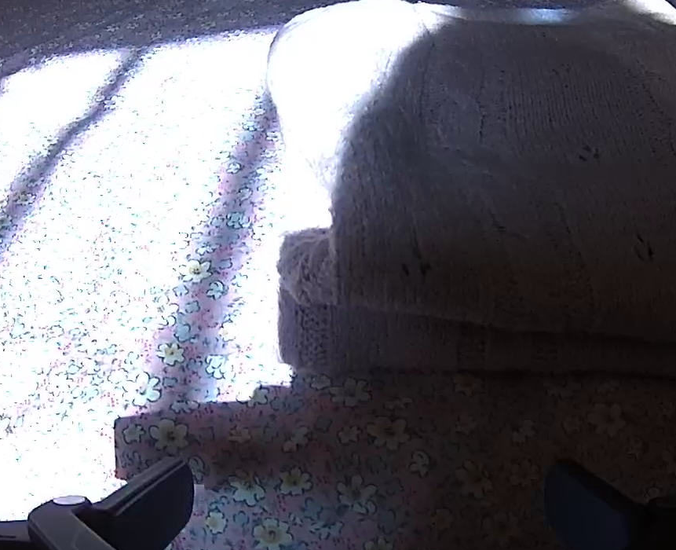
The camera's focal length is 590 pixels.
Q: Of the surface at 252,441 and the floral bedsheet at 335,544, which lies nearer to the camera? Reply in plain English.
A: Depth-wise, of the surface at 252,441 and the floral bedsheet at 335,544, the nearer is the floral bedsheet at 335,544.
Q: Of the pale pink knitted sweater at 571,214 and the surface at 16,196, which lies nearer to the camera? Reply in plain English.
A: Depth-wise, of the pale pink knitted sweater at 571,214 and the surface at 16,196, the nearer is the pale pink knitted sweater at 571,214.
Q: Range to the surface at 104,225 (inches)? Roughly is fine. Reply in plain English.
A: Relative to the camera, the surface at 104,225 sits at a depth of 10 inches.
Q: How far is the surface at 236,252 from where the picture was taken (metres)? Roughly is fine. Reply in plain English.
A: Along the camera's viewing axis, the surface at 236,252 is 0.23 metres out.
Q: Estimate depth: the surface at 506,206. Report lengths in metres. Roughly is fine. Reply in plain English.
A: The surface at 506,206 appears at a camera distance of 0.16 metres.
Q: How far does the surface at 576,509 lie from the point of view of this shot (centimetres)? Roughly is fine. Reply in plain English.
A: The range from the camera to the surface at 576,509 is 11 centimetres.
